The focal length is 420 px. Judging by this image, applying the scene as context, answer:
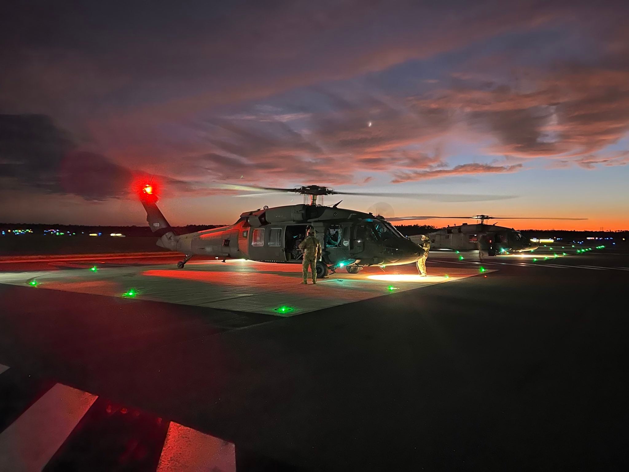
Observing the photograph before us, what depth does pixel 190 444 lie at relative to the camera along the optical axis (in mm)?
3354

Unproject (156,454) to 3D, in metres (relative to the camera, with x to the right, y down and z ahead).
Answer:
(-1.21, 1.67, 3.22)

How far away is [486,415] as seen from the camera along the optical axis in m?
3.88

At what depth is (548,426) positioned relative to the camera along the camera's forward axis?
12.0 feet

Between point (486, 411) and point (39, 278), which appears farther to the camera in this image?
point (39, 278)

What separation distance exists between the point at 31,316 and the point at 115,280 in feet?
21.6

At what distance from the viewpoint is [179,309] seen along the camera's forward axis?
9.10 m

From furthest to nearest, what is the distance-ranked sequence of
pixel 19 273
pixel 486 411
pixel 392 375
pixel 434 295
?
1. pixel 19 273
2. pixel 434 295
3. pixel 392 375
4. pixel 486 411

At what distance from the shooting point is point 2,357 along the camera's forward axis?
5.67 m

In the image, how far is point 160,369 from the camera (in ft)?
16.8

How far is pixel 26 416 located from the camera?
3.87 meters

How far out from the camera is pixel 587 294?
11641 millimetres

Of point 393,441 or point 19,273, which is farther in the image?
point 19,273

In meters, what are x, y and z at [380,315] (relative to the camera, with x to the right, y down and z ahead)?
(1.33, 1.59, 8.45)

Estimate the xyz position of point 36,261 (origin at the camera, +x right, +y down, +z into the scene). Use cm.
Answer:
(-1729, 157, 2617)

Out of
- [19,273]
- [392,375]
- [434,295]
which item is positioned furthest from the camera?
[19,273]

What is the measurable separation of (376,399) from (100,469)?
2.47m

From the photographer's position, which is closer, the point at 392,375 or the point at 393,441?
the point at 393,441

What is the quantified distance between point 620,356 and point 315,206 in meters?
12.1

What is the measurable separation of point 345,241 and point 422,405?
11.8 meters

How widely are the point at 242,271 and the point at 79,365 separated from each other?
45.5 feet

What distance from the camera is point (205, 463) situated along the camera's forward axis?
3.11m

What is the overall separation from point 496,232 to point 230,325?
30.4m
